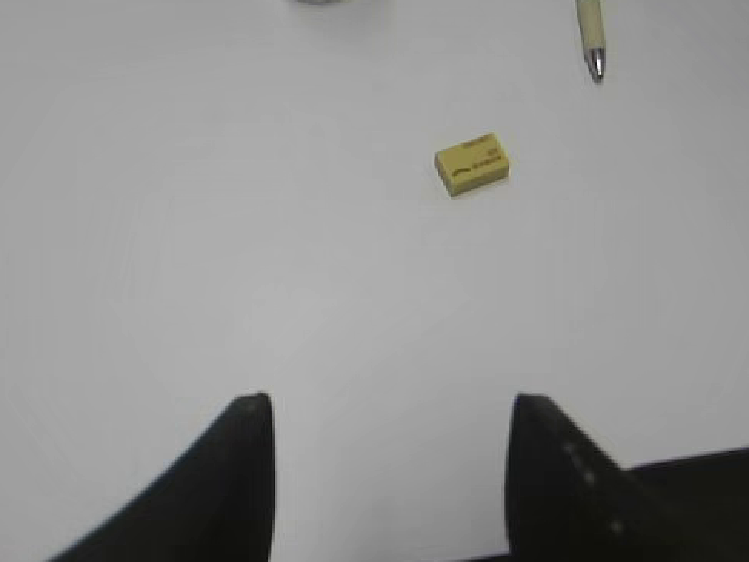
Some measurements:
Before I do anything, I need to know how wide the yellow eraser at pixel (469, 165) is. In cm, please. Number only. 3.3
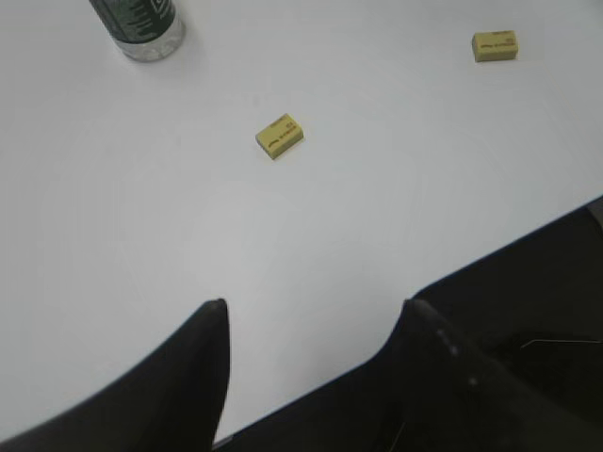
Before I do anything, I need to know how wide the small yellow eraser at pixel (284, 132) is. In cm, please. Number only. 2.3
